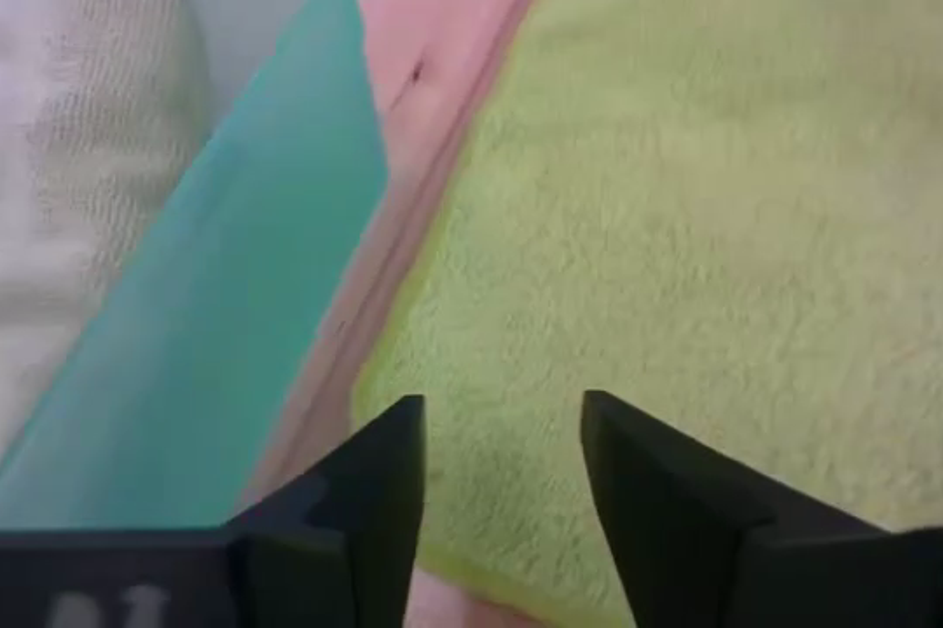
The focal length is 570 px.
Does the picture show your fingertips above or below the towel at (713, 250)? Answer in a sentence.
In the picture, the fingertips are below the towel at (713, 250).
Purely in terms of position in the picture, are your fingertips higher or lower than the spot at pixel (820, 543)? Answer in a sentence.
In the picture, the fingertips appear higher than the spot at pixel (820, 543).
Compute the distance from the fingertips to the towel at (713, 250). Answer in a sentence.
The separation between the fingertips and the towel at (713, 250) measures 7.9 centimeters.
